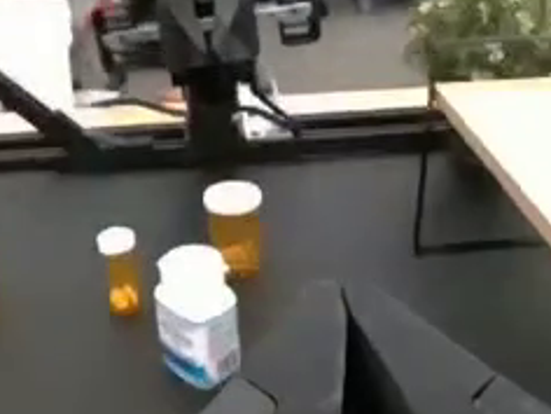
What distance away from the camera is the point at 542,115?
1.654 feet

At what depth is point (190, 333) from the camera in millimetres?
474

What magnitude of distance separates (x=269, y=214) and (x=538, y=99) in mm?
262

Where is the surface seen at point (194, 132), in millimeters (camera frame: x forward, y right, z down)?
(789, -84, -79)

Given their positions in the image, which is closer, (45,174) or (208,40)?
(208,40)

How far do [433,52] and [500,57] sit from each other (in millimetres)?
67

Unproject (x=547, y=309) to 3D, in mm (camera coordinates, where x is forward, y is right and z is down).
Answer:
(560, 199, 75)

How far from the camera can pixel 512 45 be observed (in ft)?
2.118

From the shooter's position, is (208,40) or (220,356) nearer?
(220,356)

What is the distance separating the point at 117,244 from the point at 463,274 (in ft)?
0.882

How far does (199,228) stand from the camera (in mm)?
673

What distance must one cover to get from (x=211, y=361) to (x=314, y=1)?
0.297m

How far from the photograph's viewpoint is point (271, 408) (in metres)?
0.067

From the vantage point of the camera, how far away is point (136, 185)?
74.9cm

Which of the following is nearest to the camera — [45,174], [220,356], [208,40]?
[220,356]

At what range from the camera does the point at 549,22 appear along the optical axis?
0.639 metres

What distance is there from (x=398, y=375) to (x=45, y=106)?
0.740 m

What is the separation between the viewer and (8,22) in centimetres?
233.7

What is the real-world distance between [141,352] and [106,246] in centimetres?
7.9

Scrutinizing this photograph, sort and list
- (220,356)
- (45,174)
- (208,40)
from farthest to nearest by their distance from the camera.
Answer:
(45,174)
(208,40)
(220,356)

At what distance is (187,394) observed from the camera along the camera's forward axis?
49.0 cm

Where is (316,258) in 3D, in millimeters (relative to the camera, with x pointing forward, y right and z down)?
(628, 34, 42)
